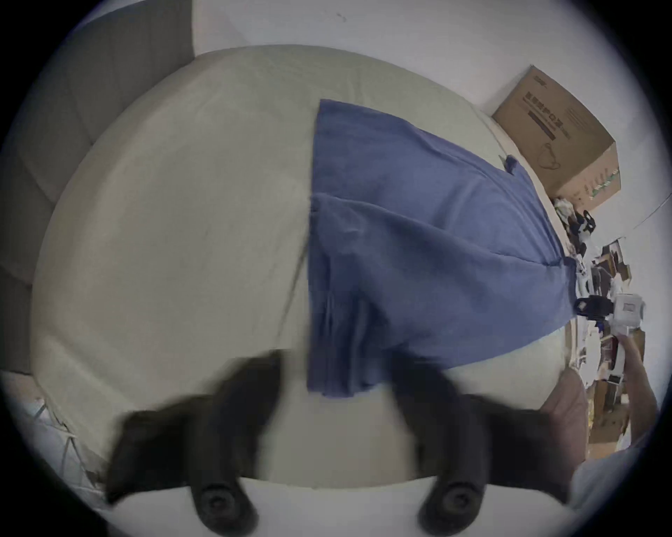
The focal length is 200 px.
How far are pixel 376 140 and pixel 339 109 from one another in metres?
0.08

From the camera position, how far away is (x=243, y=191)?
0.16m

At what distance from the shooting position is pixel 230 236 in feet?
0.47

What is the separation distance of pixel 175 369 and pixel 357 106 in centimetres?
40.1

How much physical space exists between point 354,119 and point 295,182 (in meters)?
0.16

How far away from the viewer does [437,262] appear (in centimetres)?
20.4

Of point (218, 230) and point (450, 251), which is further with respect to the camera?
point (450, 251)

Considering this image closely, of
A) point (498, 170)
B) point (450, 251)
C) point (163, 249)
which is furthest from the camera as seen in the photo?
point (498, 170)

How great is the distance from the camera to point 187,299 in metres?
0.12

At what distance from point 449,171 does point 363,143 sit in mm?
142

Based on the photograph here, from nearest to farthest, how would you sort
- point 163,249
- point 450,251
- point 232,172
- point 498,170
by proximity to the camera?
point 163,249 → point 232,172 → point 450,251 → point 498,170

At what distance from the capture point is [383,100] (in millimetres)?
287

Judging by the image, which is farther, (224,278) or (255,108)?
(255,108)

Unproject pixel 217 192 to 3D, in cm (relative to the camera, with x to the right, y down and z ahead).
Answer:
(-10.9, -7.1, 15.3)

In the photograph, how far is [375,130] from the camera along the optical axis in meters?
0.23

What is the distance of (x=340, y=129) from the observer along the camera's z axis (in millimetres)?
217

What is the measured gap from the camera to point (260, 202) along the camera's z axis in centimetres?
15.9

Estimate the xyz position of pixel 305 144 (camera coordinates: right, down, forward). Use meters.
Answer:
(-0.035, -0.141, 0.193)

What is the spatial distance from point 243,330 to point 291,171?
0.489 ft

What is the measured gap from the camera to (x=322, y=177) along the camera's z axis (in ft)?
0.61

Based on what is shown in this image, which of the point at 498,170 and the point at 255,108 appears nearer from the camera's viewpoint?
the point at 255,108

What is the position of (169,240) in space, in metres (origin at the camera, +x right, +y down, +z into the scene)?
(-0.143, -0.025, 0.130)

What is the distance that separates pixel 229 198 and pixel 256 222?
0.129 feet
